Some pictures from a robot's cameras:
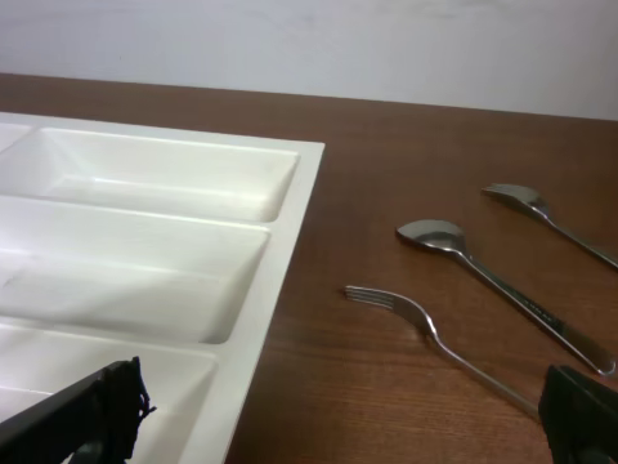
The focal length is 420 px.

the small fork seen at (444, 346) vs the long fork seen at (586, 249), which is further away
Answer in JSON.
{"estimate": "long fork"}
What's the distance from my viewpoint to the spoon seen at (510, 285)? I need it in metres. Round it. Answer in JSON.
{"estimate_m": 0.32}
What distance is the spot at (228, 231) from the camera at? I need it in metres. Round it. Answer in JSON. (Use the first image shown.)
{"estimate_m": 0.31}
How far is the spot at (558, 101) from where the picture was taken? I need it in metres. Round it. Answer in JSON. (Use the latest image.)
{"estimate_m": 0.54}
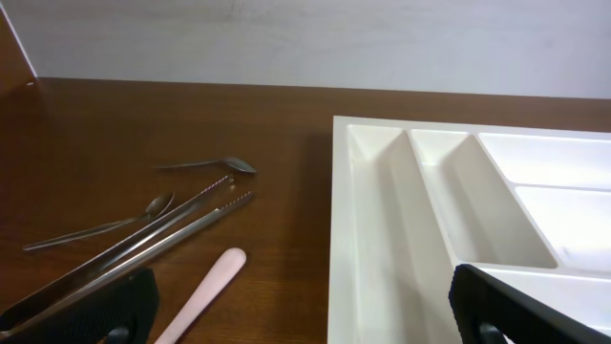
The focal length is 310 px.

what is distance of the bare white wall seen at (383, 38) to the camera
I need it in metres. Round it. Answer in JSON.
{"estimate_m": 0.55}
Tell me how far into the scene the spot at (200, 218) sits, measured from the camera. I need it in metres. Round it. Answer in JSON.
{"estimate_m": 0.32}
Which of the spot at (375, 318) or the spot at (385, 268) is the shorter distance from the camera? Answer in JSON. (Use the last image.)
{"estimate": "spot at (375, 318)"}
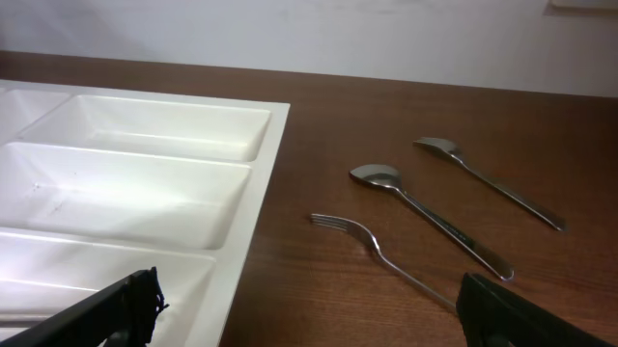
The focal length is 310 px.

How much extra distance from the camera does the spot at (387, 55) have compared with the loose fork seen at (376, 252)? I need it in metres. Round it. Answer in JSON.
{"estimate_m": 0.28}
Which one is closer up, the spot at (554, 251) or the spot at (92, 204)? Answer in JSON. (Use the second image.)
{"estimate": "spot at (554, 251)"}
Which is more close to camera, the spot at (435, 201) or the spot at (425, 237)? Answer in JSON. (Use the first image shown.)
{"estimate": "spot at (425, 237)"}
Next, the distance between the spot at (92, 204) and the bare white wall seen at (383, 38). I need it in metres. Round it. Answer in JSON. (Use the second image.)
{"estimate_m": 0.51}
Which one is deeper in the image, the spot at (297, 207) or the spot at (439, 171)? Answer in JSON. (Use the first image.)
{"estimate": "spot at (439, 171)"}
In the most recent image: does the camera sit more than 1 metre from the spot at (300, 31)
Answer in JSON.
{"estimate": false}
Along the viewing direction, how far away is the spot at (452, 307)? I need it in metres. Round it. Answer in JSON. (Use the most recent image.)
{"estimate_m": 0.25}
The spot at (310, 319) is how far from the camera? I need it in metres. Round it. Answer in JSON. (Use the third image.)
{"estimate_m": 0.24}
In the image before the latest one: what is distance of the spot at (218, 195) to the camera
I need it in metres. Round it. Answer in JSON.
{"estimate_m": 0.35}
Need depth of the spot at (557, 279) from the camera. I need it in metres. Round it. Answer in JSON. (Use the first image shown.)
{"estimate_m": 0.32}
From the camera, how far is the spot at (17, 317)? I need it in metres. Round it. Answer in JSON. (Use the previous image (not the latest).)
{"estimate_m": 0.24}
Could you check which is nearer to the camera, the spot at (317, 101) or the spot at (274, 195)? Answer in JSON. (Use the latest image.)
{"estimate": "spot at (274, 195)"}
